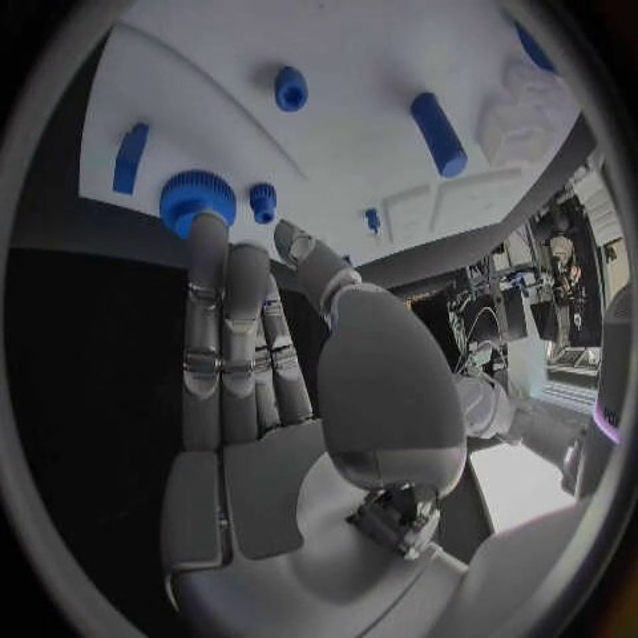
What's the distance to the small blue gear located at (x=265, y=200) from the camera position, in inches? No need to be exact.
5 inches
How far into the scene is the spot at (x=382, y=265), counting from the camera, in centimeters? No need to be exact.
39 centimeters
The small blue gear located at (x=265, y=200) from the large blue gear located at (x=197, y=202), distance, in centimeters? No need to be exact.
5 centimeters
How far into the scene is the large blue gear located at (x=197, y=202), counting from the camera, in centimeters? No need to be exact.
10 centimeters
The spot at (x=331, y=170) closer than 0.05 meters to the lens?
no
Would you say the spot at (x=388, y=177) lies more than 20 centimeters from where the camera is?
no
